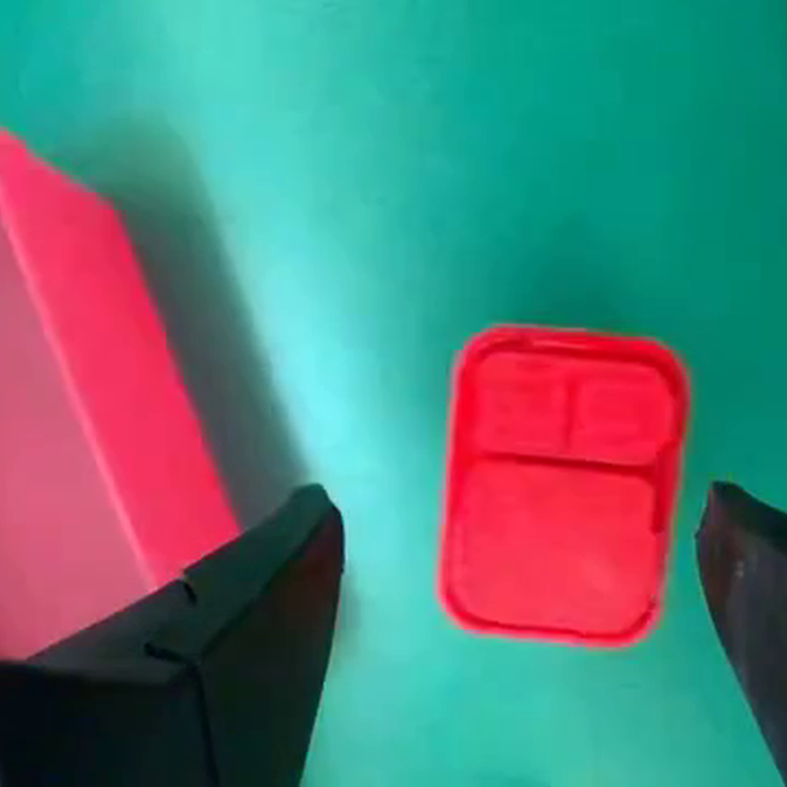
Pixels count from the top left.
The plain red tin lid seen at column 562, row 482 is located 38mm from the end effector's fingertips.
